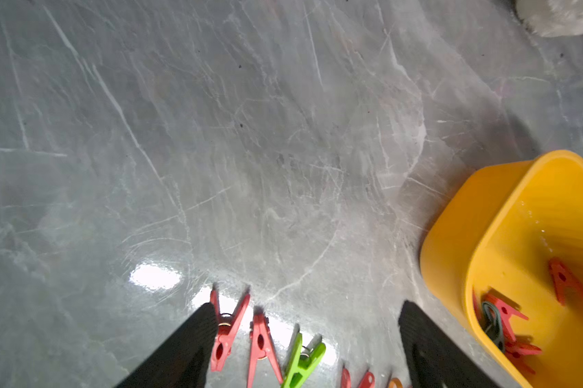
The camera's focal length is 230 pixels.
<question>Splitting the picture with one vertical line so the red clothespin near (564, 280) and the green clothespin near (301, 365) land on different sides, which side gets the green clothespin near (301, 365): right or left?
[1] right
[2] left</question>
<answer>[2]</answer>
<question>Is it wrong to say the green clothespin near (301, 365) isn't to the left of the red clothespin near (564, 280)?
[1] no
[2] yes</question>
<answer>[2]</answer>
